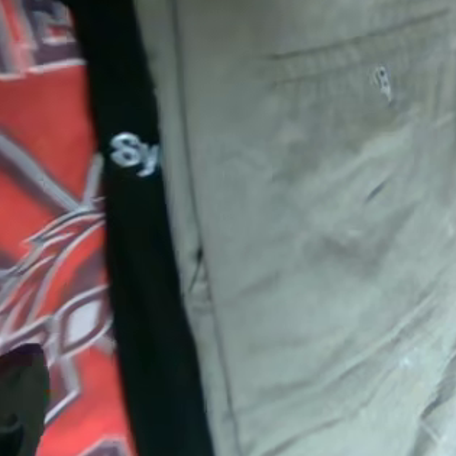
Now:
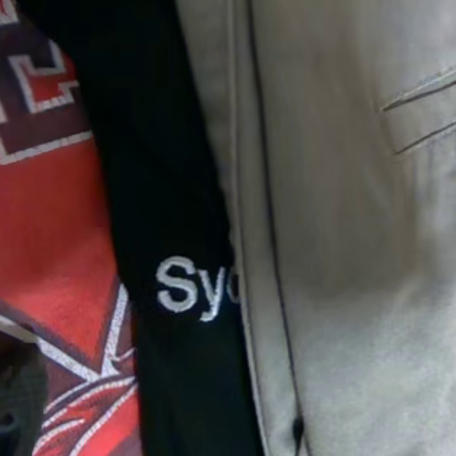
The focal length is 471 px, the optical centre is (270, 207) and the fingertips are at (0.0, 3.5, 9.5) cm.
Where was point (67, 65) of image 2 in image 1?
[72, 20]
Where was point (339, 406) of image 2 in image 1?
[222, 234]
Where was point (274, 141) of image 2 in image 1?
[185, 71]
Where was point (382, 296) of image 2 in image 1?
[253, 171]
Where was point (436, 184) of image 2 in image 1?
[299, 110]
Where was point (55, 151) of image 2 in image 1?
[60, 68]
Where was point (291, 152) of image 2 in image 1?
[196, 79]
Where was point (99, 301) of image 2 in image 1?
[83, 162]
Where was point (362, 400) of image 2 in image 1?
[237, 234]
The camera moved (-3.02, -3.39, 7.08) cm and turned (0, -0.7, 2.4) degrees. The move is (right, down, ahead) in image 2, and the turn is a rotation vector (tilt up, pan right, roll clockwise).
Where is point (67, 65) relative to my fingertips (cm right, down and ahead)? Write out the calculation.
In image 1: (72, 20)
Lens distortion: small, but there's too little parallax to triangulate reliably
Depth ≈ 9.0 cm
Right of the camera = (x - centre x) * depth / focal length = (67 - 270) * 9.0 / 471 = -3.9 cm
Down from the camera = (y - centre y) * depth / focal length = (65 - 207) * 9.0 / 471 = -2.7 cm
From the fingertips = (right, down, depth) - fingertips = (-3.9, -2.7, 9.0) - (0.0, 3.5, 9.5) = (-3.9, -6.2, -0.5) cm
Between the fingers? no
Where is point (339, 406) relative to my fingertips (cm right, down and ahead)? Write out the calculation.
In image 1: (222, 234)
Lens distortion: small
Corrected for the turn = (222, 234) rotated by (0, 0.7, -2.4) degrees = (229, 236)
Shift in y = 236 - 406 = -170 px
Pixels from centre = 236 - 207 = 29 px
Depth = (focal length * move down - pixels from centre * move ahead) / shift = (471 * (-3.39) - 29 * 7.08) / (-170) = (-1596.69 - 205.32) / (-170) = -1802.01 / (-170) = 10.6 cm
Right of the camera = (x - centre x) * depth / focal length = (339 - 270) * 10.6 / 471 = 1.6 cm
Down from the camera = (y - centre y) * depth / focal length = (406 - 207) * 10.6 / 471 = 4.5 cm
From the fingertips = (right, down, depth) - fingertips = (1.6, 4.5, 10.6) - (0.0, 3.5, 9.5) = (1.6, 1.0, 1.1) cm
Between the fingers? maybe
